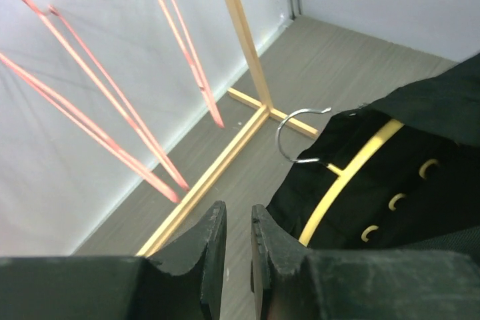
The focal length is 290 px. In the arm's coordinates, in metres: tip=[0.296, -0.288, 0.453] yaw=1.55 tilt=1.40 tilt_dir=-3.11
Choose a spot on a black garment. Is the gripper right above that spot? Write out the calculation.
Black garment: at (461, 107)
Going straight down, the gripper lands at: (307, 288)
Error right in the picture ≈ 0.142 m
Error up in the picture ≈ 0.070 m
Picture right, in the arm's axes = (cos(yaw), sin(yaw)) = (cos(1.55), sin(1.55)) = (0.021, 1.000)
Picture up, in the arm's axes = (-sin(yaw), cos(yaw)) = (-1.000, 0.021)
Move = error right · picture right + error up · picture up = 0.142 · (0.021, 1.000) + 0.070 · (-1.000, 0.021) = (-0.067, 0.143) m
Goal = tip + move = (0.296, -0.288) + (-0.067, 0.143) = (0.229, -0.145) m
Distance to move = √((-0.067)² + 0.143²) = 0.158 m
Lined up (within 0.02 m)? 0.158 ≥ 0.02, so no
